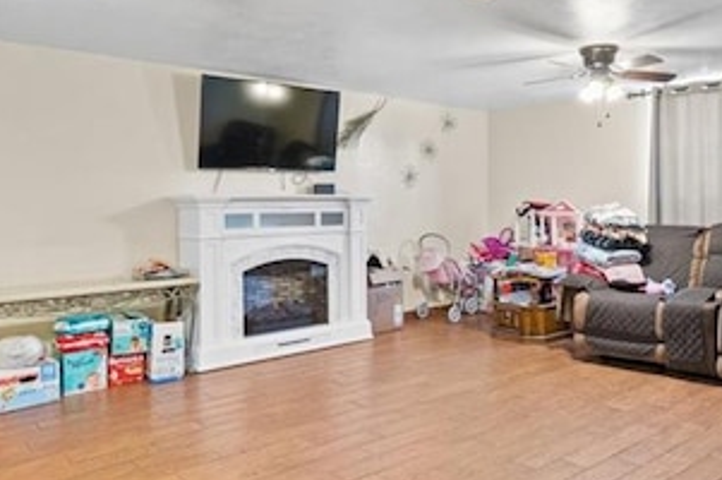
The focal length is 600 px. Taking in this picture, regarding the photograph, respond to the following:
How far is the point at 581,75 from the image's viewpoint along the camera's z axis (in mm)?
4547

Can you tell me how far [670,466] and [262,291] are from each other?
3339 mm

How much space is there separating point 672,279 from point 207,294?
362 cm

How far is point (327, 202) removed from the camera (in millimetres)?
5330

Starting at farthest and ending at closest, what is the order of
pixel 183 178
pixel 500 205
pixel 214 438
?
1. pixel 500 205
2. pixel 183 178
3. pixel 214 438

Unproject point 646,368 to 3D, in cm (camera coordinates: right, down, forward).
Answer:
(210, 92, 423)

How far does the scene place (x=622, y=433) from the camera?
9.98ft

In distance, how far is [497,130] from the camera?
677 cm

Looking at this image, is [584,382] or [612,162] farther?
[612,162]

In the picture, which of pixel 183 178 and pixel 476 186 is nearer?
pixel 183 178

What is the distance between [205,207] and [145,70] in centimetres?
116

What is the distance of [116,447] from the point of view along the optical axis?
3.29m

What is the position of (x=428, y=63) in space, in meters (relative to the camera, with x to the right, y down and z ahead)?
(0.55, -1.37, 4.53)

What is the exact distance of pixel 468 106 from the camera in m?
6.59

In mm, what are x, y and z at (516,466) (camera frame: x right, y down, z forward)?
(729, 1017, 2749)

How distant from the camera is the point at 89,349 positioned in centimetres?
430

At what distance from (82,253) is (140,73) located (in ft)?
4.57

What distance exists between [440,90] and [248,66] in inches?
71.5

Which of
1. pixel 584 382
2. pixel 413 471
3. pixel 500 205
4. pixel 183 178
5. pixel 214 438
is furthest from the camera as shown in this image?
pixel 500 205

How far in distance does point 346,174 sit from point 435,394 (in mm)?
2629

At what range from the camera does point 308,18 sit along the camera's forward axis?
11.5 feet

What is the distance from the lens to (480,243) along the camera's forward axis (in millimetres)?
6560

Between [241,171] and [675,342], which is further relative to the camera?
[241,171]
